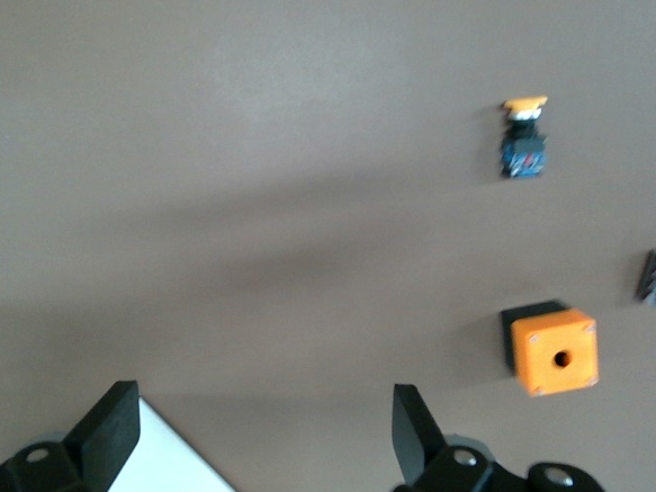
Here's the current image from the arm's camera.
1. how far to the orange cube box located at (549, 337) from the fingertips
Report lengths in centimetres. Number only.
41.2
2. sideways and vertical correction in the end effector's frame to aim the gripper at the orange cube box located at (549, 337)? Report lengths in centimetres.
28.2 right, 8.2 down
